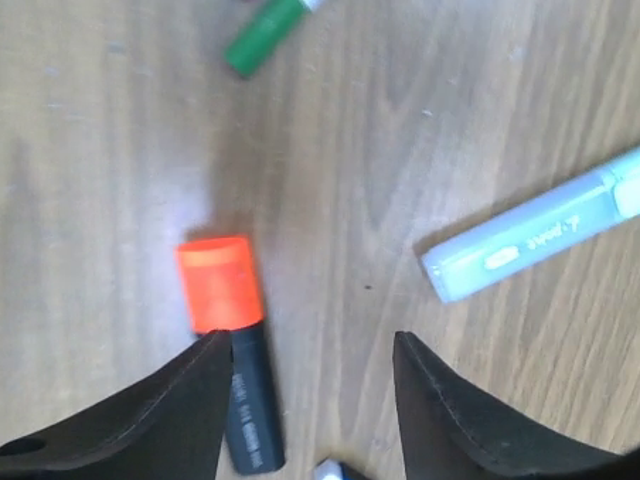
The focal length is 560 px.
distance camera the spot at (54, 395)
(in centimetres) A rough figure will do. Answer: 23 cm
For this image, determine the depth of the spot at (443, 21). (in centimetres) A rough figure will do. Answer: 19 cm
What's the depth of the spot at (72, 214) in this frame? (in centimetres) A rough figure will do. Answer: 21 cm
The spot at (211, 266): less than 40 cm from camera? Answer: yes
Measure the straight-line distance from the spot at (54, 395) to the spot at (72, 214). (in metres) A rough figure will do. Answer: 0.08 m
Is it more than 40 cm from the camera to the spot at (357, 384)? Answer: no
